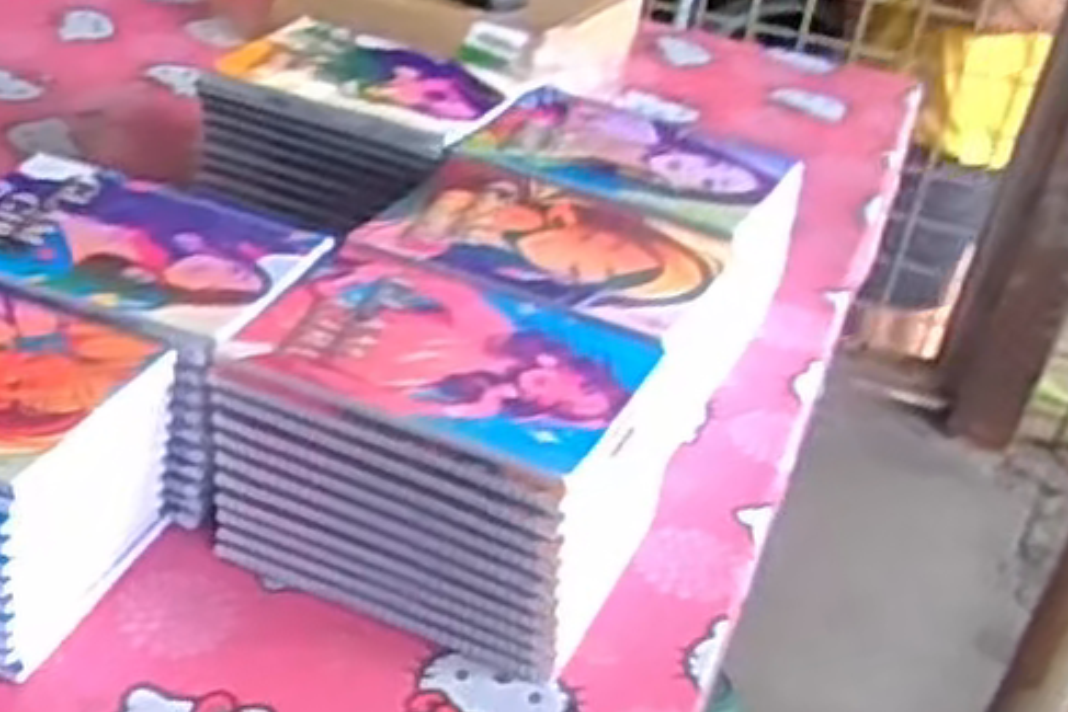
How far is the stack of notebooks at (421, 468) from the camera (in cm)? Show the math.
Edges: (214, 359), (646, 532)
Physical size ≈ 25.0 cm
Apparent size = √((646 − 214)² + (532 − 359)²) = 465 px
Focal length ≈ 1540 px
Depth = focal length × physical size / apparent size = 1540 × 25.0 / 465 = 82.8 cm
